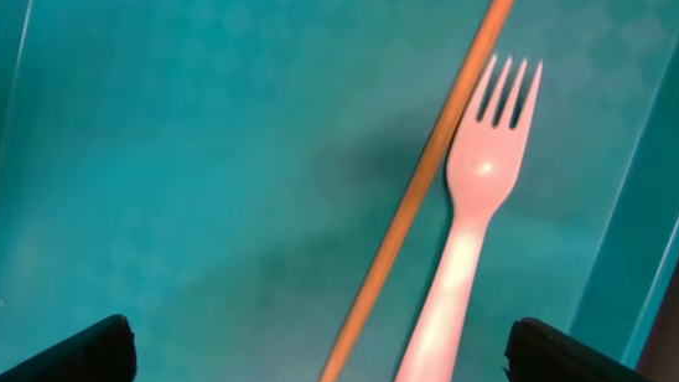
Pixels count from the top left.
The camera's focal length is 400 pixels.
viewer distance to the surface at <342, 0> = 16.3 cm
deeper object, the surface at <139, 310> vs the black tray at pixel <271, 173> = no black tray in view
